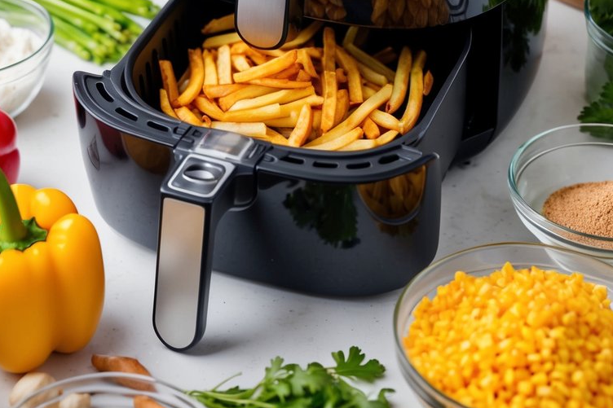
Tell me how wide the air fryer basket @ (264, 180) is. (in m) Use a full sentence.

The physical width of the air fryer basket @ (264, 180) comes out to 0.211 m.

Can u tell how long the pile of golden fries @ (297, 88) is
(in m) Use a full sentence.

The object referred to as the pile of golden fries @ (297, 88) is roughly 0.168 m long.

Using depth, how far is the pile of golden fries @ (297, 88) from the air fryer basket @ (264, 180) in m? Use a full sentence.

The segment joining the pile of golden fries @ (297, 88) and the air fryer basket @ (264, 180) has a length of 0.111 m.

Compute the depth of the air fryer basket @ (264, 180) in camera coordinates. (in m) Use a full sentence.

In this image, the depth of the air fryer basket @ (264, 180) is roughly 0.990 m.

